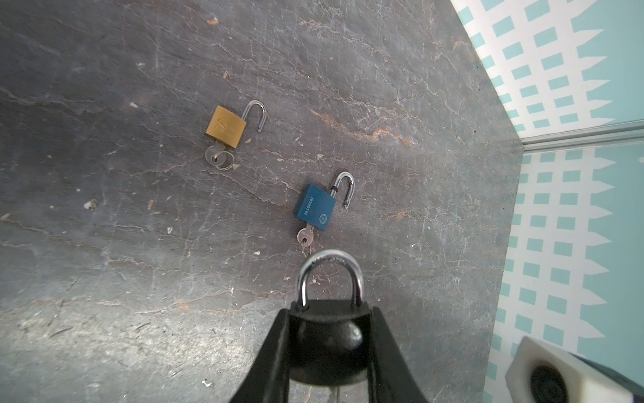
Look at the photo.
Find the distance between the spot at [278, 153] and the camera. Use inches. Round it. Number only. 9
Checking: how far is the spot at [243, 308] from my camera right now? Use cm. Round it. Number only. 20
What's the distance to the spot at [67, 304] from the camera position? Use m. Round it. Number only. 0.14
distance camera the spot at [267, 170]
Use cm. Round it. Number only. 21
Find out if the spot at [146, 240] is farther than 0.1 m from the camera yes
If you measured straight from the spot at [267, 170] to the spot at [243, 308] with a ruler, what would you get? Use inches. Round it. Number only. 5
